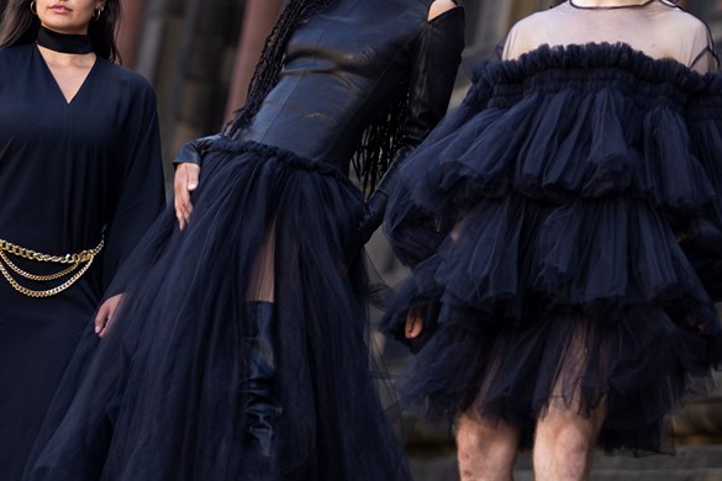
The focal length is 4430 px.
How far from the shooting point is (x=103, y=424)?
375 inches

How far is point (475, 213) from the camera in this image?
340 inches

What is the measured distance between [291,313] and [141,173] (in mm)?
1163

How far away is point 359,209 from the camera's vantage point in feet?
32.5

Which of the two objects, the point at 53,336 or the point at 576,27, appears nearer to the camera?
the point at 576,27

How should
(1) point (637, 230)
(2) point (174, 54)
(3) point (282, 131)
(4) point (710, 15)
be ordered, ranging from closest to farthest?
(1) point (637, 230) → (3) point (282, 131) → (4) point (710, 15) → (2) point (174, 54)

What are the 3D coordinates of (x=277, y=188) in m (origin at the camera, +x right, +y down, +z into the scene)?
(-0.18, -0.12, 9.76)

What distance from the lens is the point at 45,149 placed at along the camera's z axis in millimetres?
10473

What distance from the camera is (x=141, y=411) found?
9333 mm

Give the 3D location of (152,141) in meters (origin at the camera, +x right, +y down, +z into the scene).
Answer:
(-0.50, -0.24, 10.68)

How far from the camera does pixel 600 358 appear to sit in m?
8.36

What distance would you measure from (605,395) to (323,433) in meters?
1.36

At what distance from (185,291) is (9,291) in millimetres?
967

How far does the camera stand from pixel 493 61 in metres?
9.00

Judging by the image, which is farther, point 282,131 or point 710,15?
point 710,15

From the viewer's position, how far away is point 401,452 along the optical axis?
976 centimetres

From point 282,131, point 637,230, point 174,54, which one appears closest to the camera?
point 637,230

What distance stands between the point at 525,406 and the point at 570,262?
340 mm

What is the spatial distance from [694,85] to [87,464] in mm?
1664

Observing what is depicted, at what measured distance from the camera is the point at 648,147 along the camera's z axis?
851cm

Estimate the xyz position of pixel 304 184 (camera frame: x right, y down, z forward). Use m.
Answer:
(-0.13, -0.12, 9.79)

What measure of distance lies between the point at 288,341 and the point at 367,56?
2.62 feet

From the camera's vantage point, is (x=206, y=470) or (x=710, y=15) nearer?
(x=206, y=470)
